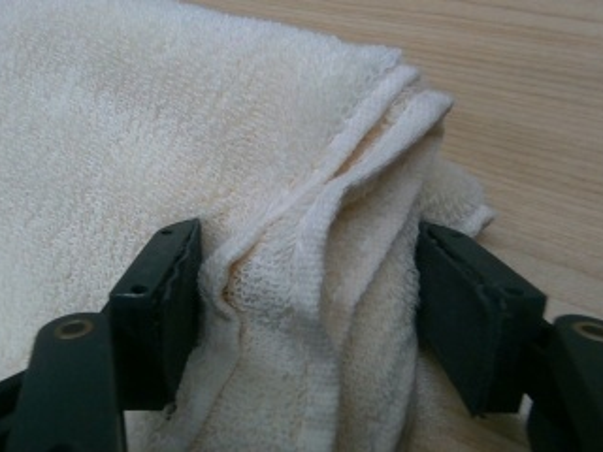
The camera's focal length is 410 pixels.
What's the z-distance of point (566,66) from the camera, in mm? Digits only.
131
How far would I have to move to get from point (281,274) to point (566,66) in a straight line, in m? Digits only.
0.119
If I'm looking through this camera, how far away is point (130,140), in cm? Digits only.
9.9
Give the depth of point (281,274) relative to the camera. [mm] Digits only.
70
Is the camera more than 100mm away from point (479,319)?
No.
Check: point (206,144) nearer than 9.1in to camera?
Yes.
